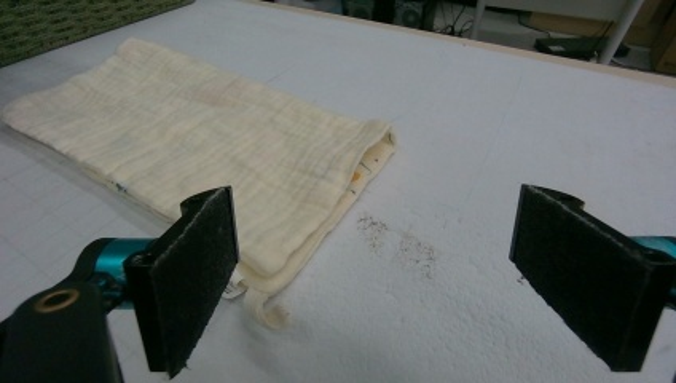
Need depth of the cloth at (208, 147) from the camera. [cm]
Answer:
The cloth at (208, 147) sits about 25.3 centimetres away.
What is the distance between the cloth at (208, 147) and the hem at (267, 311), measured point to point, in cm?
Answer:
Around 14.2 centimetres.
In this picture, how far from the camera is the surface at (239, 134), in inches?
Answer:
Roughly 10.3 inches from the viewpoint.
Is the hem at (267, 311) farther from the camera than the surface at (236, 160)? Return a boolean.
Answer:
false
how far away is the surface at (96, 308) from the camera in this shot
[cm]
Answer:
It's roughly 5.6 centimetres from the lens.
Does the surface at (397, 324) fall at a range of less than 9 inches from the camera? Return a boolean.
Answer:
true
